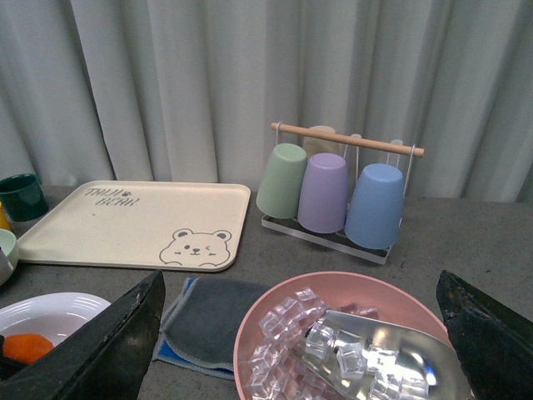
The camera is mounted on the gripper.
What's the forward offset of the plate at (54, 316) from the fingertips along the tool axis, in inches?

8.3 in.

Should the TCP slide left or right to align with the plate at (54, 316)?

Left.

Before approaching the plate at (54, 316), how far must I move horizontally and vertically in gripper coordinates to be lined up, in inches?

Left 10.9 in / down 10.3 in.

